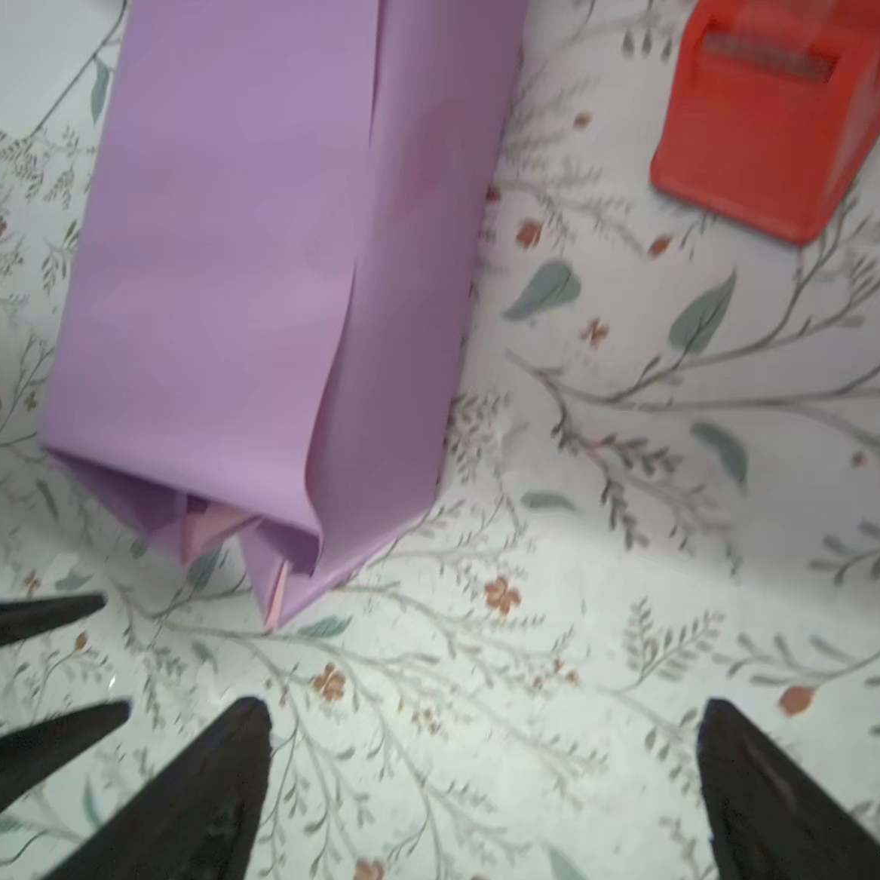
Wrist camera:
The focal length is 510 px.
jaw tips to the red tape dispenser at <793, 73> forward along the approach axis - 84 millimeters
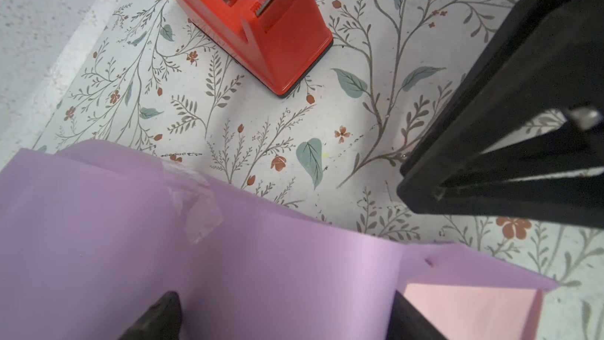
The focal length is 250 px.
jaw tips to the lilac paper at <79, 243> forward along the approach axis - 18 millimeters
